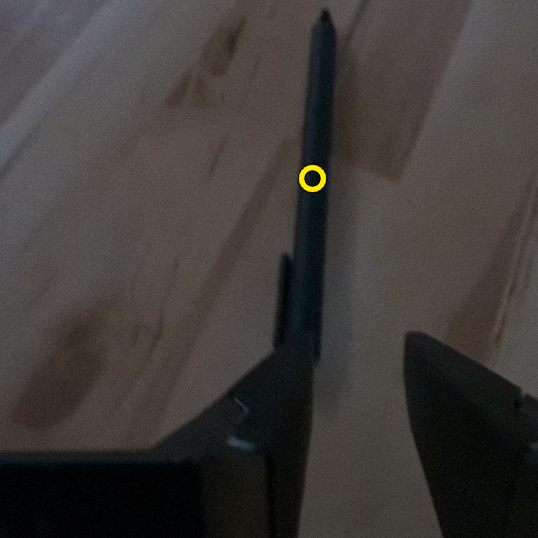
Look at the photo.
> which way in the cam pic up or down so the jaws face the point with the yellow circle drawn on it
up
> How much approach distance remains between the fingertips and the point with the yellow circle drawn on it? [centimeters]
6
